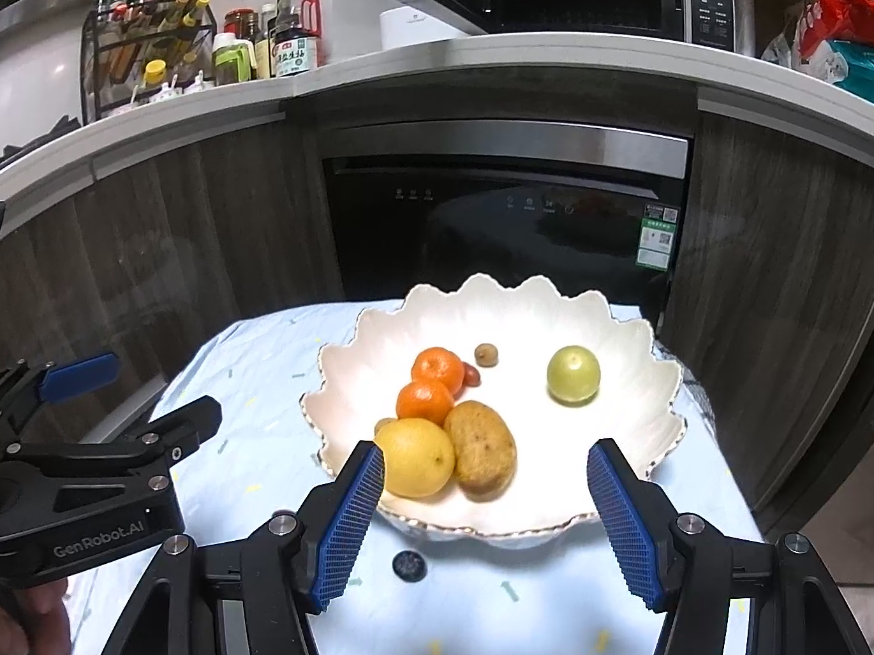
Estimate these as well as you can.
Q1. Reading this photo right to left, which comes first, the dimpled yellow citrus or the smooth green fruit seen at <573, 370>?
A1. the smooth green fruit

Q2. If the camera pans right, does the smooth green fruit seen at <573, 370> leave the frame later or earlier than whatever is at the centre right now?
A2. later

